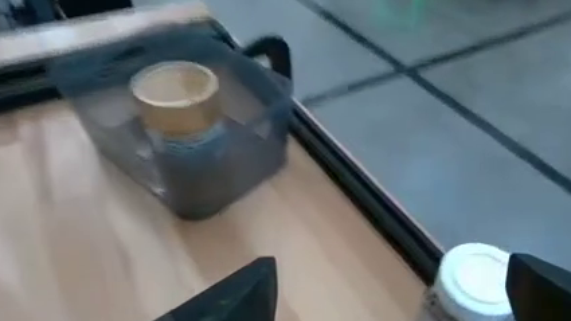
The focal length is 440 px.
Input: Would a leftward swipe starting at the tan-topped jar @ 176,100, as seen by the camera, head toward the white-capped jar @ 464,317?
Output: no
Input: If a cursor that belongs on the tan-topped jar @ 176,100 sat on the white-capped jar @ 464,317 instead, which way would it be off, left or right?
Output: right
